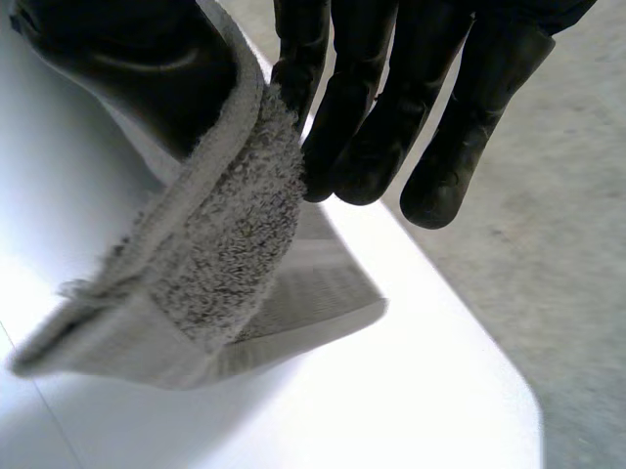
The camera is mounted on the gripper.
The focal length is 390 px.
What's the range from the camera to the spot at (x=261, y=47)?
70.4 cm

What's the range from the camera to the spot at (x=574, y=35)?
47.9 cm

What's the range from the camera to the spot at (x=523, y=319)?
57.2 cm

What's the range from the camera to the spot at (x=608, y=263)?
50.7 cm

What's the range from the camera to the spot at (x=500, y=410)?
47.7 cm

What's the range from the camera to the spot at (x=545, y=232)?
53.7 cm

